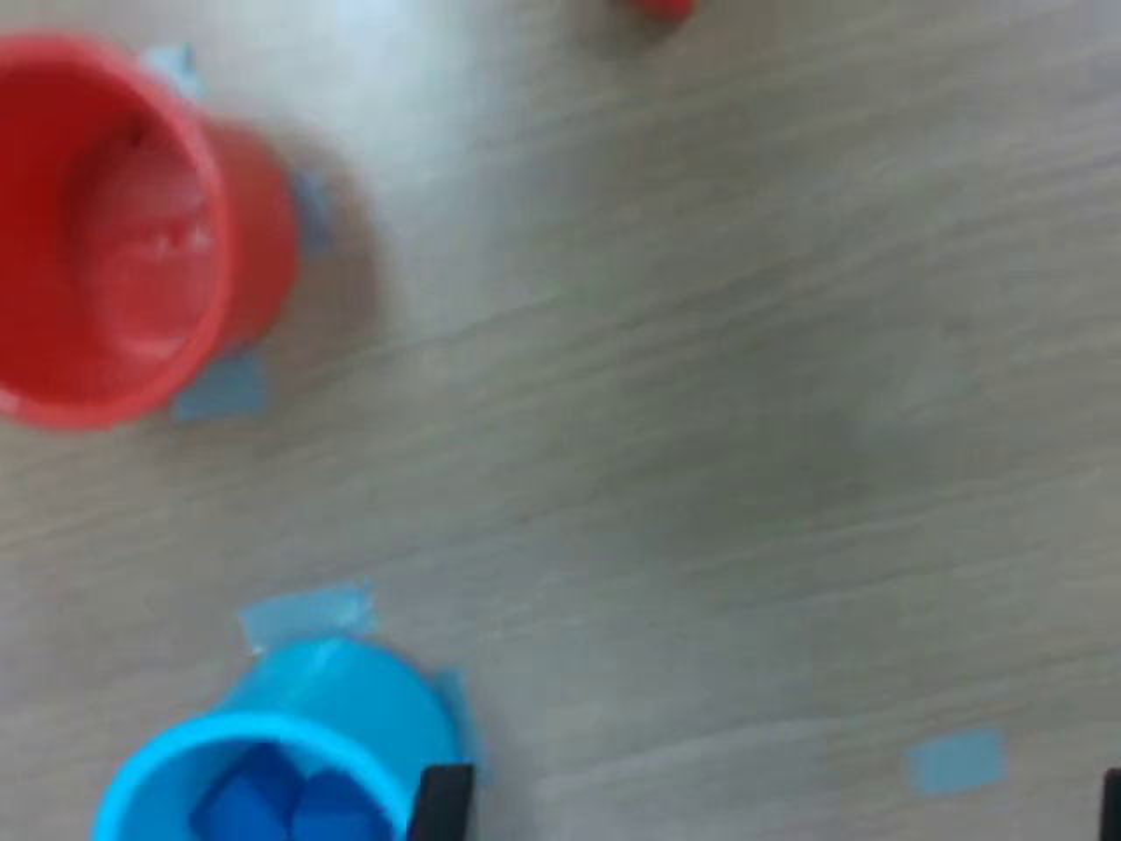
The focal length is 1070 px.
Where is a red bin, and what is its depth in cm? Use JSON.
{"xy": [149, 214], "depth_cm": 33.6}
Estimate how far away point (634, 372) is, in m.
0.338
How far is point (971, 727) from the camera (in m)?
0.353
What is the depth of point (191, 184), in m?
0.333
